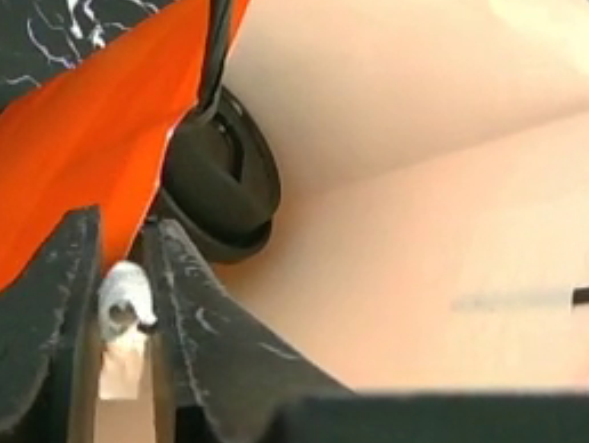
Prompt: Of the spot at x=19, y=33 and the spot at x=7, y=234, which lies nearer to the camera?
Response: The spot at x=7, y=234.

Prompt: distance camera the spot at x=457, y=297
Response: 11.9 inches.

Prompt: Which is closer to the camera if you compare the spot at x=528, y=12 and the spot at x=341, y=78?
Response: The spot at x=528, y=12.

Prompt: How far is the spot at x=457, y=204 from me, looking through this camera?
Response: 13.0 inches.

Prompt: Does the gap between the lens and the spot at x=183, y=151 exceed 9 inches? (Y/N)
Response: Y.

